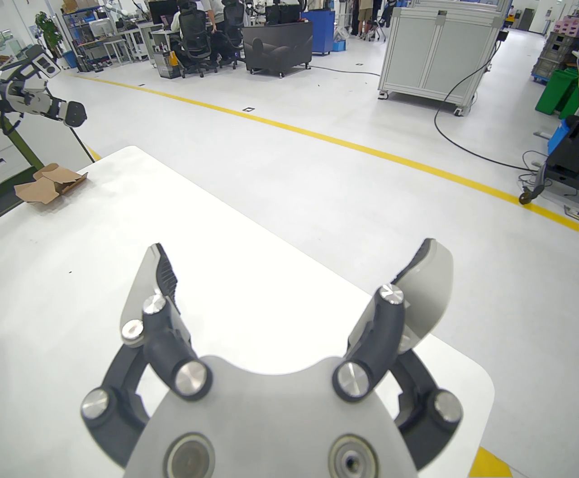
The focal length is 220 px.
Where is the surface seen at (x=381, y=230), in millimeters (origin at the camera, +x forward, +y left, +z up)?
(1165, -531, -13)

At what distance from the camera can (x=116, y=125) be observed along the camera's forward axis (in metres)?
2.221

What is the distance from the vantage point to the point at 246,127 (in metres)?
2.053

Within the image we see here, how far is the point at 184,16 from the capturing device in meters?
2.622

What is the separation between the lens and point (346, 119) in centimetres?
209.6

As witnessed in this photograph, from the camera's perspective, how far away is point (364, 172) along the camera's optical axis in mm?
1531

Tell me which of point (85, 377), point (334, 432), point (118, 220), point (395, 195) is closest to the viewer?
point (334, 432)

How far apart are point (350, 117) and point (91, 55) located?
479.5 centimetres

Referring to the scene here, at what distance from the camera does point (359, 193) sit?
1374 millimetres

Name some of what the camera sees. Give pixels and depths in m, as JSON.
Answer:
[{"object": "carton", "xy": [46, 182], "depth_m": 0.491}]

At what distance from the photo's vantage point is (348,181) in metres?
1.459

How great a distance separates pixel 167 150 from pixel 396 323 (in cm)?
212.1

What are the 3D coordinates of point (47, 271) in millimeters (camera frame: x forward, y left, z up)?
(381, 450, -85)

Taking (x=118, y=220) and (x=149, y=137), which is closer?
(x=118, y=220)

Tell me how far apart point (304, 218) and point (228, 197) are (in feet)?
1.686

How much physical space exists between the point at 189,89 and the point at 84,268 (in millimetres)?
3216

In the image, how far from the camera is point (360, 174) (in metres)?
1.518

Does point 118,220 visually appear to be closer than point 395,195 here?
Yes
